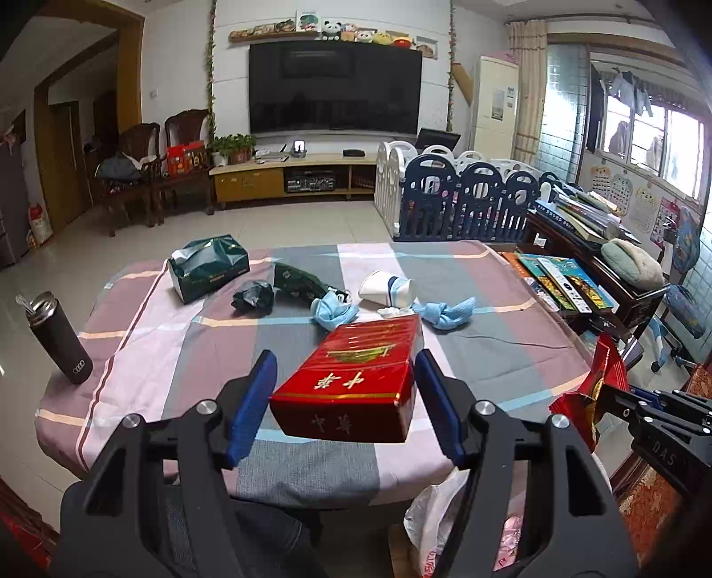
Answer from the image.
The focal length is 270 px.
how about the paper cup located at <387, 288>, is it farther than 40 inches from the camera
Reply YES or NO.
Answer:
NO
Range to the blue mask located at <332, 311>? Give it in inches. Just the number.
Answer:
16.0
Judging from the image, how far is the paper cup located at <387, 288> from the striped tablecloth located at <178, 347>? Give it in inches. Just the number.
Answer:
14.3
I'd like to know the distance between the green tissue box located at <209, 267> and the red cigarette carton located at <352, 380>. Give it in inches. Just the number.
Answer:
18.6
From this vantage point, how far off is the blue cloth located at <445, 314>? Give it in inches. Just the number.
Answer:
17.0
Depth estimate for the striped tablecloth located at <178, 347>, please. Give it in inches. Just the number.
Answer:
14.8
Could you estimate how far the red cigarette carton located at <352, 380> is from the camera? Give it in inches. Just the number.
Answer:
3.7
What's the range from the camera to the green tissue box located at <209, 267>? Give it in inches. Just the number.
Answer:
18.9
